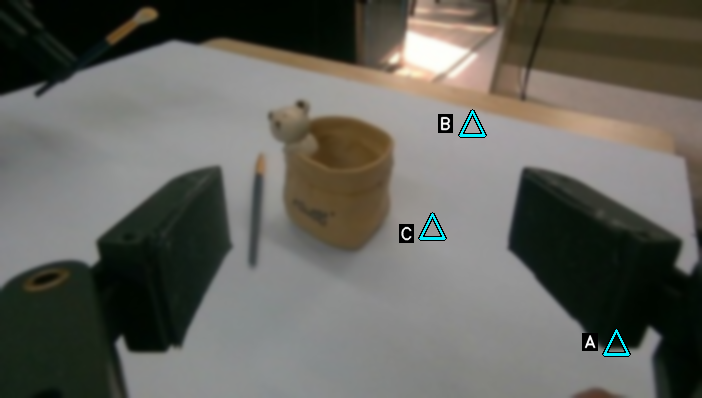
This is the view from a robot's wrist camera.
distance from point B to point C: 185 mm
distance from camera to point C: 297 mm
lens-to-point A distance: 76 mm
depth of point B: 424 mm
